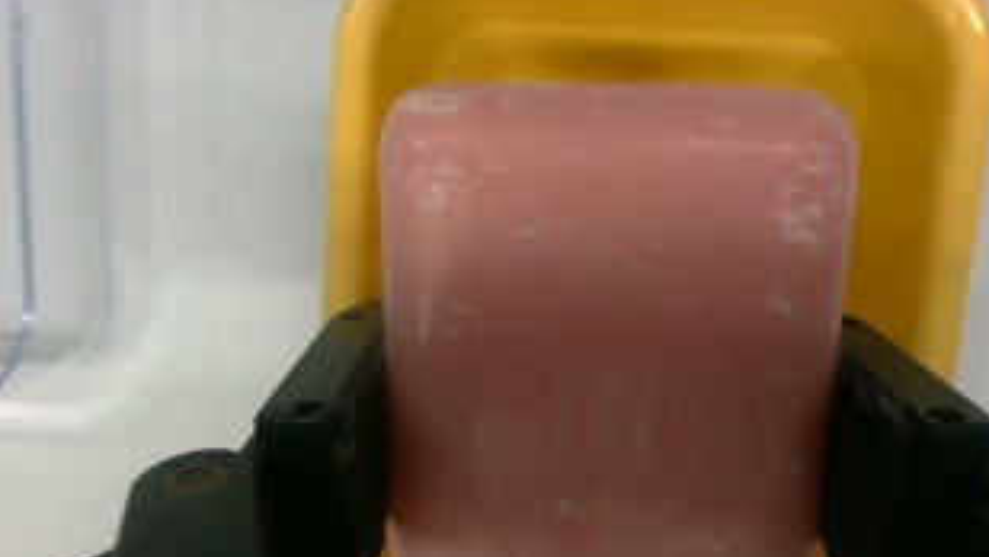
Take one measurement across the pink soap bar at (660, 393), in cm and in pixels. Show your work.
Real span ≈ 4.5 cm
Edge pixels: (388, 393), (827, 393)
Span in pixels = 827 − 388 = 439 px
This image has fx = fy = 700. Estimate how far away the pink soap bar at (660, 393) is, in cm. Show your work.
Distance from the camera = focal length × real span ÷ span in pixels = 700 × 4.5 ÷ 439 = 7.2 cm
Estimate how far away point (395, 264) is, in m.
0.071
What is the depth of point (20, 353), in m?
0.150
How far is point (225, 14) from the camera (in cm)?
13.8
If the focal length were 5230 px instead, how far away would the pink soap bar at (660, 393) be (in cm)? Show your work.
Distance from the camera = focal length × real span ÷ span in pixels = 5230 × 4.5 ÷ 439 = 53.6 cm
